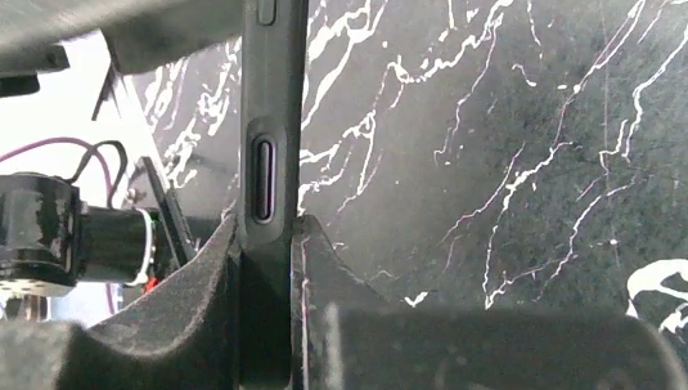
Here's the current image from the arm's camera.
- Between point x=417, y=26 and point x=558, y=1, how far is it? (in inches) Roughly is fine.
= 3
- Give me the depth of point x=417, y=26. (in inches) Roughly is fine.
= 10
- depth from camera for point x=358, y=27
(in inches) Roughly is fine.
= 12
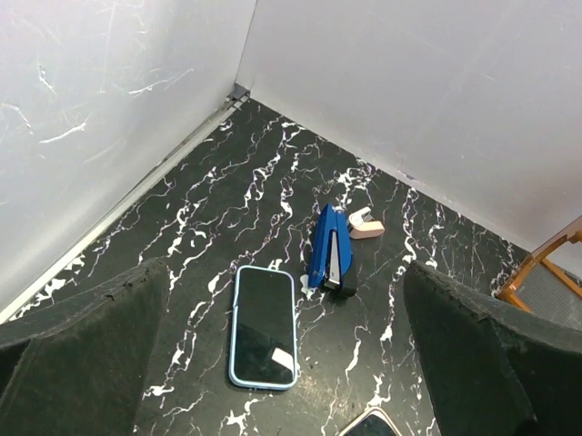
- Between point x=239, y=366 and point x=293, y=320, how far is it? (in inches) Roughly is fine.
= 3
- Give me the depth of point x=446, y=322. (in inches) Roughly is fine.
= 4
- depth from camera for point x=239, y=366
(in inches) Roughly is fine.
= 16
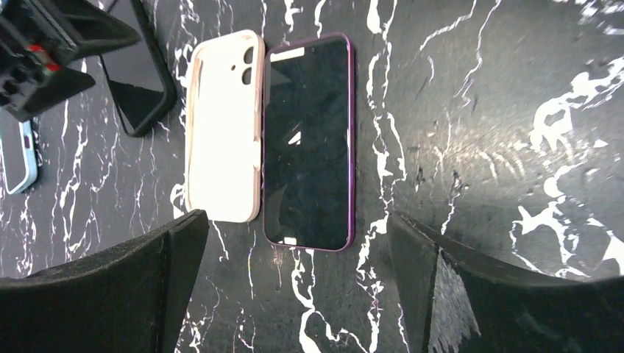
- Between point x=68, y=285 and point x=349, y=189, how far is it? (in inches) Roughly is fine.
= 6
- Give me the depth of point x=129, y=231. (in inches) Roughly is fine.
= 13
- depth from camera for point x=605, y=208
(in inches) Roughly is fine.
= 6
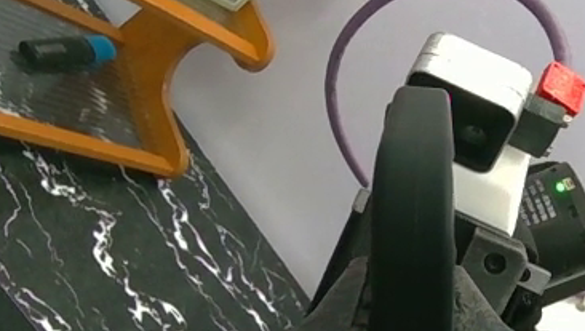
- Between point x=90, y=29 and point x=122, y=167, how far is it? (in inches) Roughly is fine.
= 6
- Give me the depth of point x=475, y=231. (in inches) Roughly is fine.
= 9
- depth from camera for point x=3, y=112
(in inches) Roughly is fine.
= 23
